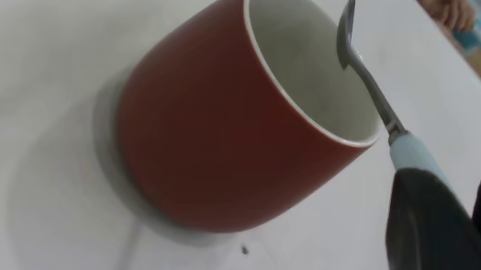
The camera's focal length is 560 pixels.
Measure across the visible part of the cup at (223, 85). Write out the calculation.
Physical size: about 8.9 cm
Edge pixels: (182, 24), (300, 200)
Size in the image = sqrt((300 - 182)^2 + (200 - 24)^2) = 212 px
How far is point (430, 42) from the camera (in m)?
0.66
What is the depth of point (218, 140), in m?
0.21
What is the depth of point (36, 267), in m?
0.20
